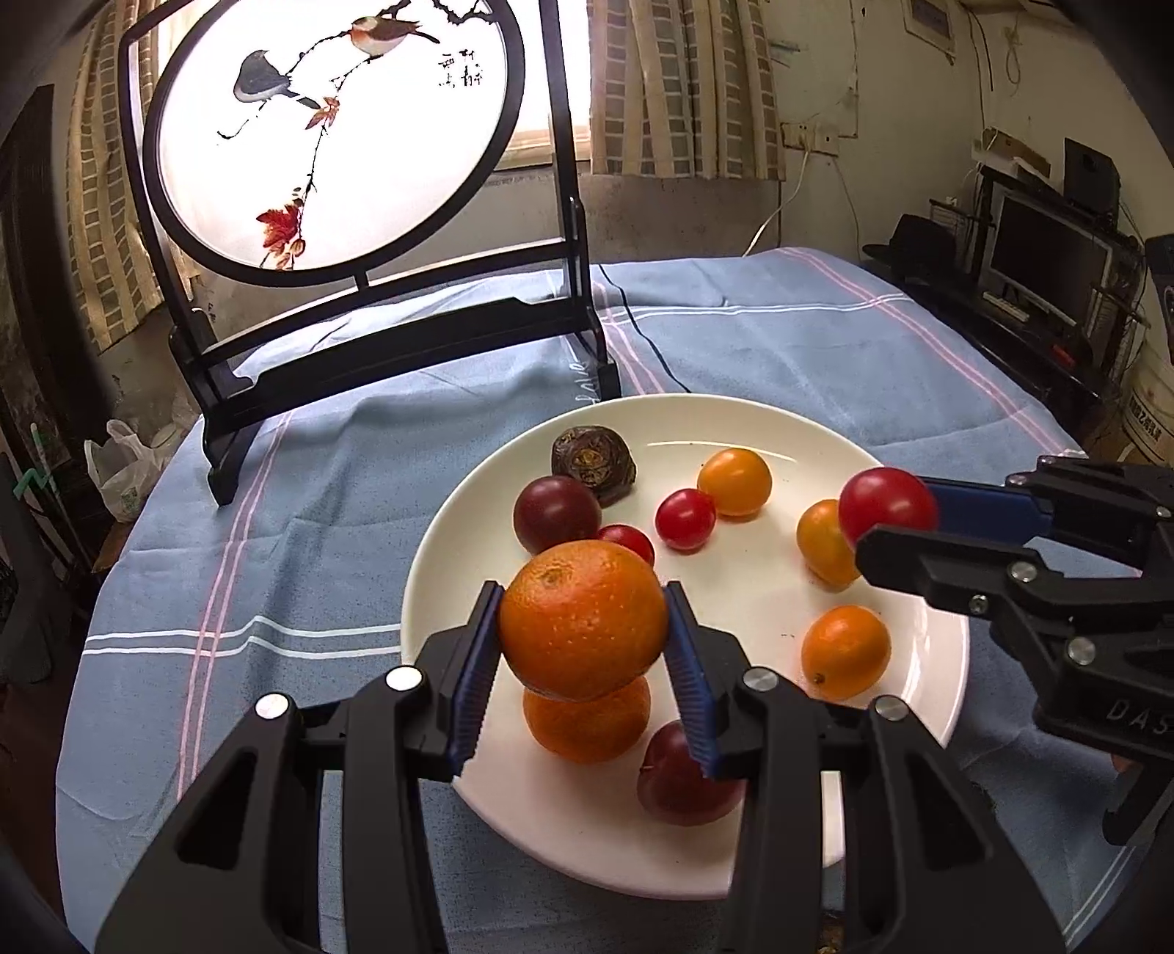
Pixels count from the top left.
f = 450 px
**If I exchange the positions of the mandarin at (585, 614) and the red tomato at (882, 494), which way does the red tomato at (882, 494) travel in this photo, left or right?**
Left

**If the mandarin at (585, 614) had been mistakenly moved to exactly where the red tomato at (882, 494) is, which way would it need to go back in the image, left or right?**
Left

